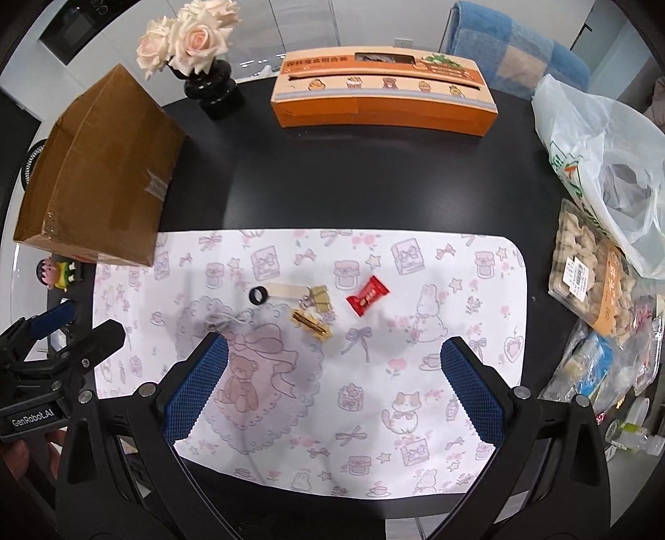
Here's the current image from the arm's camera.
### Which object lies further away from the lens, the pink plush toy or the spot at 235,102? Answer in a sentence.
I don't see any pink plush toy in this image.

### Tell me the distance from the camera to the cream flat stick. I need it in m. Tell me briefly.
About 0.328 meters.

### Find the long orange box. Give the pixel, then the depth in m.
382,96, 0.299 meters

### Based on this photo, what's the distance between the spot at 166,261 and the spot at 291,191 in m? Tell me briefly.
About 0.236 meters, straight-line.

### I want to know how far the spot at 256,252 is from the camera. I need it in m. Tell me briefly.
It's 0.343 meters away.

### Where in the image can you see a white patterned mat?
457,266

